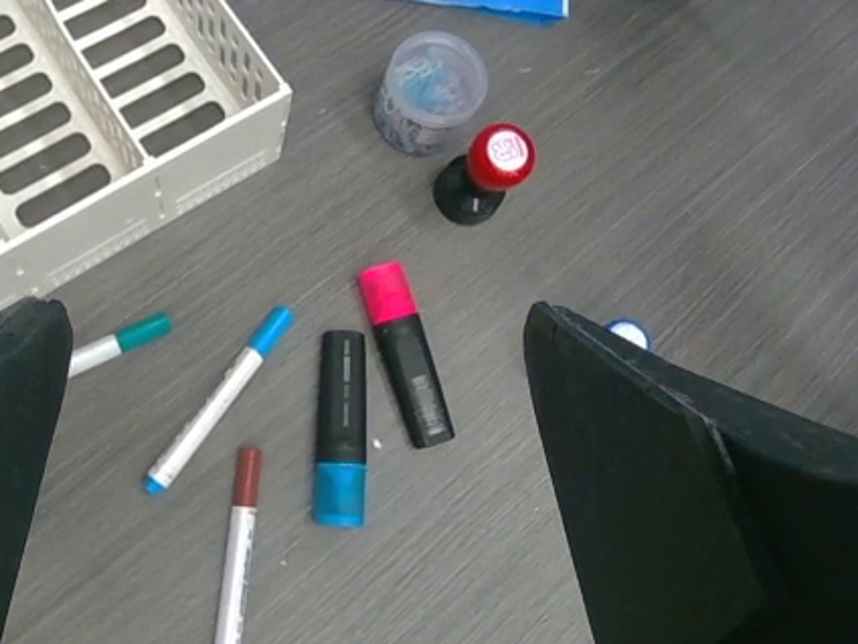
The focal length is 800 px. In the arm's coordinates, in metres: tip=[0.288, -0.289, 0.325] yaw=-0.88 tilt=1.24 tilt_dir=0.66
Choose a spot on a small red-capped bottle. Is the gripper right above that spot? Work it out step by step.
Small red-capped bottle: at (470, 185)
Going straight down, the gripper lands at: (238, 450)
Offset right in the image ≈ 0.129 m
Offset up in the image ≈ 0.148 m
Image right, in the arm's axes = (cos(yaw), sin(yaw)) = (cos(-0.88), sin(-0.88)) = (0.637, -0.771)
Image up, in the arm's axes = (-sin(yaw), cos(yaw)) = (0.771, 0.637)
Move = offset right × image right + offset up × image up = 0.129 × (0.637, -0.771) + 0.148 × (0.771, 0.637) = (0.196, -0.005) m
Goal = tip + move = (0.288, -0.289) + (0.196, -0.005) = (0.484, -0.294) m
Distance to move = √(0.196² + (-0.005)²) = 0.196 m
Lined up (within 0.02 m)? 0.196 ≥ 0.02, so no
